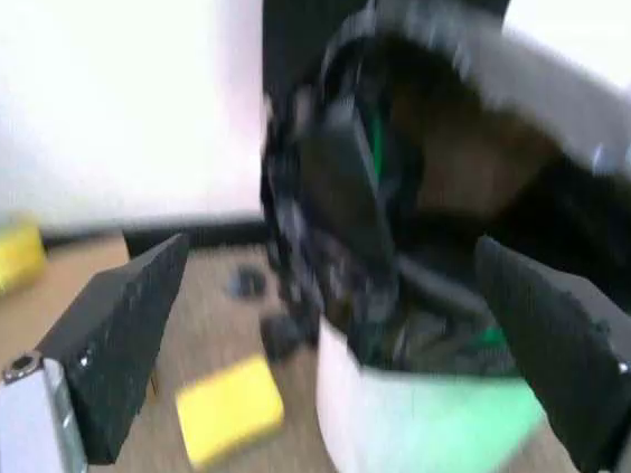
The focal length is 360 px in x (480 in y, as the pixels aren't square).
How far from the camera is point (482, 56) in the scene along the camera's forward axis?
7.35 inches

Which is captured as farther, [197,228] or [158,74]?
[197,228]

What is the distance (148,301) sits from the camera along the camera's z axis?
0.098 meters

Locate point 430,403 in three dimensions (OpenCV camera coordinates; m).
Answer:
(0.086, 0.093, 0.270)

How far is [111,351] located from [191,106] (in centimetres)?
43.8

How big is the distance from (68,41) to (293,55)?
0.262 meters

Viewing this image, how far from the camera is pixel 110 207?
51.2cm

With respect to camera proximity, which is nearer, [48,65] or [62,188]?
[48,65]

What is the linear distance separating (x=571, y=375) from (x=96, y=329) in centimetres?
10.8

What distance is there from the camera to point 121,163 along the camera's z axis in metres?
0.487

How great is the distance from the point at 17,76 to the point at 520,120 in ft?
1.695

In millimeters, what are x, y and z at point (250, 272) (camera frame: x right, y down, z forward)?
(-108, 44, 593)

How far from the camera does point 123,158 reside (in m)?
0.484

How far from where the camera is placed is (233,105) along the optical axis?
0.487 meters

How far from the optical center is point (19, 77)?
1.352 ft

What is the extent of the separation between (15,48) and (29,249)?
0.179m

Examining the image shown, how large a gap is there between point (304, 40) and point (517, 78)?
0.269 metres

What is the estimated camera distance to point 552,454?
43.5 cm

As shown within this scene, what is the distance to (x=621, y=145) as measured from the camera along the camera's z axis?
7.48 inches

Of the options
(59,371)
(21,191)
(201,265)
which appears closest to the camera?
(59,371)

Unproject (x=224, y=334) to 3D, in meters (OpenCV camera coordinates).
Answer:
(-0.134, 0.109, 0.527)

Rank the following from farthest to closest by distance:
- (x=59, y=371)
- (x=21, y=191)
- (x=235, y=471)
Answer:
(x=21, y=191) → (x=235, y=471) → (x=59, y=371)

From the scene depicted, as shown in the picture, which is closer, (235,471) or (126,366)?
(126,366)
